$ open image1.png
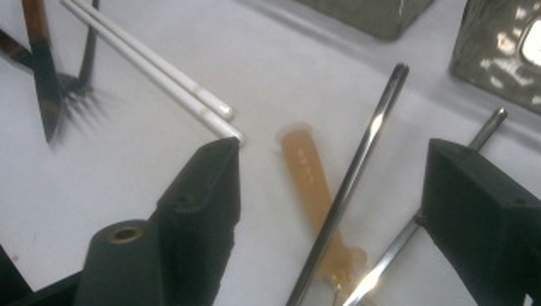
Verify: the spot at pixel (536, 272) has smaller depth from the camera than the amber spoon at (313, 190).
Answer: Yes.
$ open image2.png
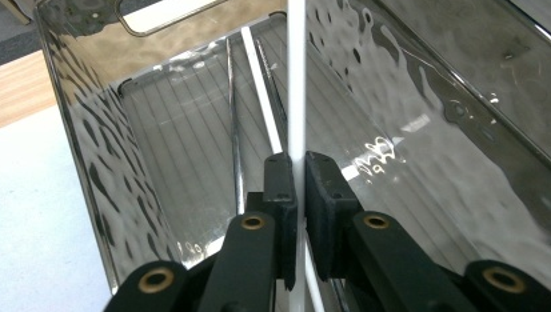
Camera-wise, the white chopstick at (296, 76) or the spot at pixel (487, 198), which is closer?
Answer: The white chopstick at (296, 76) is closer.
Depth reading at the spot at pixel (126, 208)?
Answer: Roughly 132 mm.
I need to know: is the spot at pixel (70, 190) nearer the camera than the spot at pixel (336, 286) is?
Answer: No.
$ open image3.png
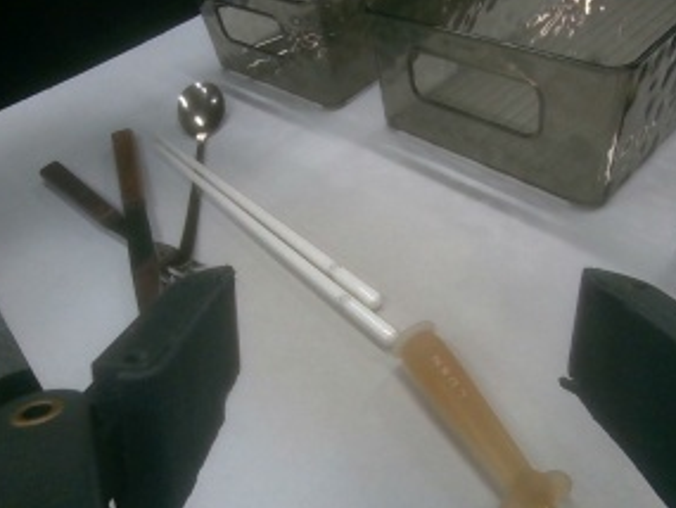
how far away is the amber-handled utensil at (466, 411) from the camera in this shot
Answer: Looks like 186 mm.
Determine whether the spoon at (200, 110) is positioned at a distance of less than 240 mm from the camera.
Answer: No.
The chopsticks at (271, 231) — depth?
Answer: The depth is 292 mm.
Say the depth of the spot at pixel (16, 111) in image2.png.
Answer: Maybe 246 mm.
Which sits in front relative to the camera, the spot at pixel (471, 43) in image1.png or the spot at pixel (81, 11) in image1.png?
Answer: The closer one is the spot at pixel (471, 43) in image1.png.
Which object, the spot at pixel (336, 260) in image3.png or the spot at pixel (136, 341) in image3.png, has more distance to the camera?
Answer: The spot at pixel (336, 260) in image3.png.
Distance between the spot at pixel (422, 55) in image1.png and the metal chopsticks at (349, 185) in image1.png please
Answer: About 109 mm, straight-line.
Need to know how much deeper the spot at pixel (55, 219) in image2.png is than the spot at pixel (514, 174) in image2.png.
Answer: That's about 68 mm.
